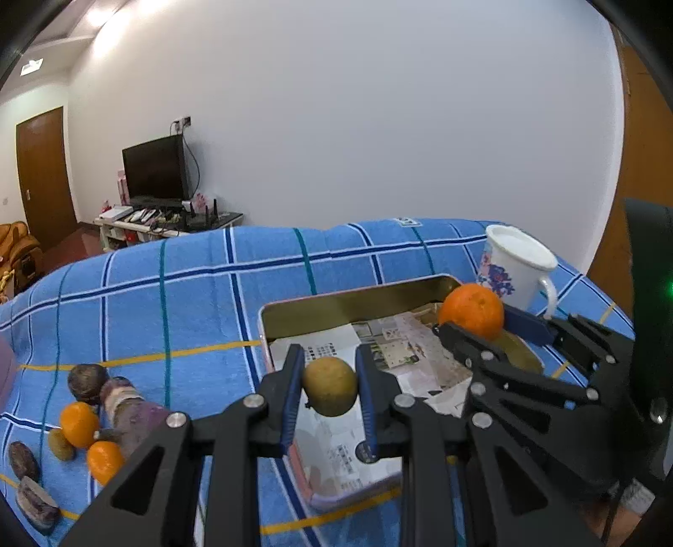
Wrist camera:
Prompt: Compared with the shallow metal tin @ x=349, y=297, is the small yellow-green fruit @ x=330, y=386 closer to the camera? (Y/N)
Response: Y

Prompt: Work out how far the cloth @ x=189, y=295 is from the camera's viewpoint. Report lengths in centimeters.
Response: 23.0 cm

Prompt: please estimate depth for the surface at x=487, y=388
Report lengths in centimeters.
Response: 8.9 cm

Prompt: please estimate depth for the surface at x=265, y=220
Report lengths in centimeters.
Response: 144.2 cm

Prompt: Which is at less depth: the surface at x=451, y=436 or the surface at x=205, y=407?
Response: the surface at x=451, y=436

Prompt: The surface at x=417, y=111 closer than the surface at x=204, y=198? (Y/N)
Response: Y

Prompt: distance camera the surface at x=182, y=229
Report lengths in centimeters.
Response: 122.2 cm

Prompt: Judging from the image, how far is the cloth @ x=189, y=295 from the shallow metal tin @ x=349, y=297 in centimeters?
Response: 15.7 cm

